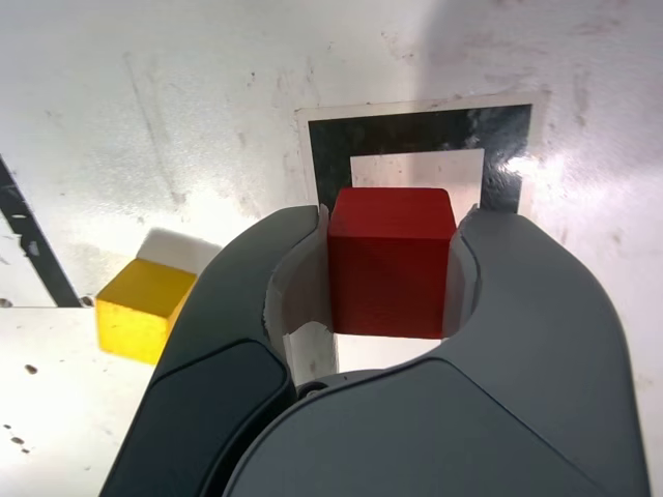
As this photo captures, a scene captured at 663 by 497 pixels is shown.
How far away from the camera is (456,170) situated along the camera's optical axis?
0.620 feet

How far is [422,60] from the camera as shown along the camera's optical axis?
0.548ft

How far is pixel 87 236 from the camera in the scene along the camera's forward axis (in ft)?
0.777

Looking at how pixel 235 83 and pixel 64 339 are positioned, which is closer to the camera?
pixel 235 83

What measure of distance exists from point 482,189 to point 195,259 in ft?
0.527

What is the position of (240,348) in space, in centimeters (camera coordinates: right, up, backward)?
(-1.6, -1.8, -7.3)

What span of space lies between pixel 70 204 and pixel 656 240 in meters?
0.307

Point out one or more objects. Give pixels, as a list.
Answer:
- red cube (390,261)

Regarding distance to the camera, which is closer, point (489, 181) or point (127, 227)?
point (489, 181)

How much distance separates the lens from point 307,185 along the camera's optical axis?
202 millimetres

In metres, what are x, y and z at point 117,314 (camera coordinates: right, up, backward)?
(-0.111, -0.034, -0.211)

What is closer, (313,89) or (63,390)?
(313,89)

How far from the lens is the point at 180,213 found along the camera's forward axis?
0.220 meters

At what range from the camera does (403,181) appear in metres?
0.195

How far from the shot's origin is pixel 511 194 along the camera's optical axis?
0.629 feet

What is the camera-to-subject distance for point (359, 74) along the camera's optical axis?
173 millimetres

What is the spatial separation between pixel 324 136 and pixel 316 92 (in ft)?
0.065

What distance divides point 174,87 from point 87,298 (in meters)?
0.159
